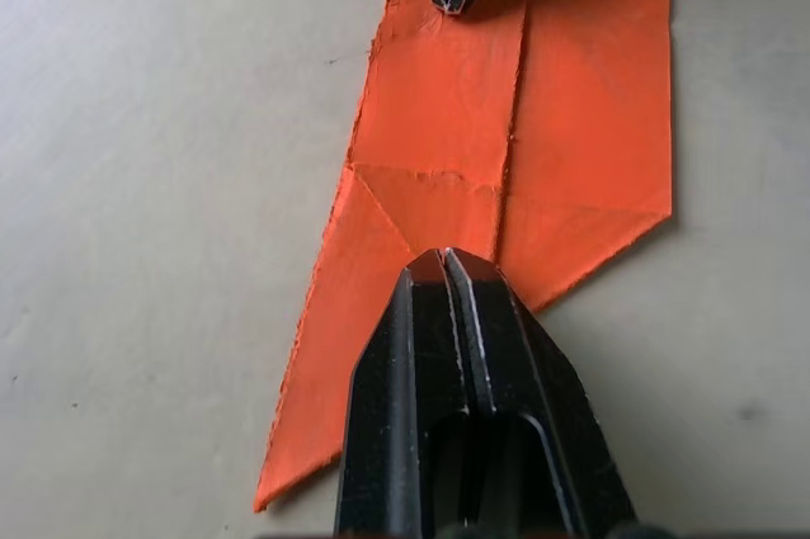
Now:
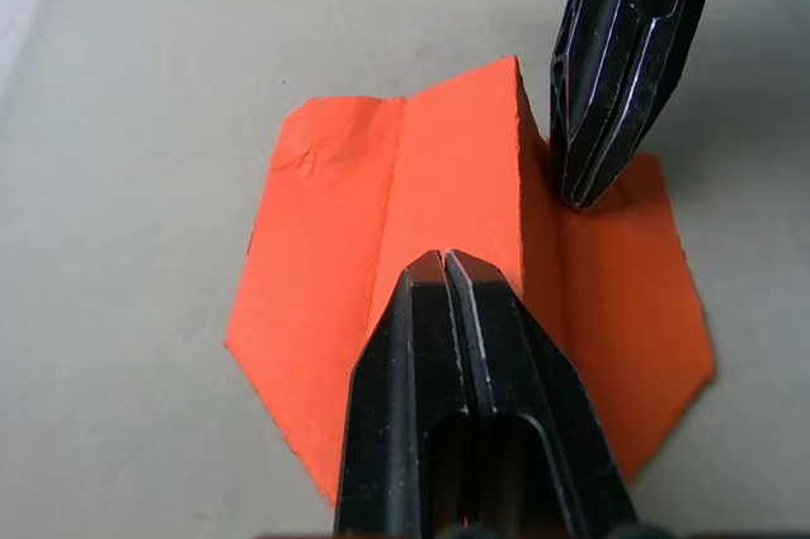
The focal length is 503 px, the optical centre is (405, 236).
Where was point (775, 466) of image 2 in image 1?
[588, 313]
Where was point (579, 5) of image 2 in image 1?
out of view
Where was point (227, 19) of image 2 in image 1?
out of view
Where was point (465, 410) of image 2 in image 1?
on the gripper
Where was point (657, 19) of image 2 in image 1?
out of view
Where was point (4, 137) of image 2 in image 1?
out of view
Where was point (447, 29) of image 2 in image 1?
out of view
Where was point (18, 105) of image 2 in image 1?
out of view
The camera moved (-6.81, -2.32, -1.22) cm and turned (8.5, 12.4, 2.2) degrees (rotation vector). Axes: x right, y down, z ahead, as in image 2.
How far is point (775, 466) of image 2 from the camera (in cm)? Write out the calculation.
Same point in image 1: (588, 313)
Lens distortion: small
Without the rotation = (588, 313) rotated by (-8.5, -12.4, -2.2) degrees = (480, 381)
Parallax in x = 480 - 775 = -295 px
Pixels from centre = 480 - 405 = 75 px
Depth = (focal length * move right - pixels from centre * move ahead) / parallax = (503 * (-6.81) - 75 * (-1.22)) / (-295) = (-3425.43 - (-91.5)) / (-295) = -3333.93 / (-295) = 11.3 cm
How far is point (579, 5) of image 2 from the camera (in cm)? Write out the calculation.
Same point in image 1: out of view, so can't triangulate
Estimated depth ~ 13.0 cm
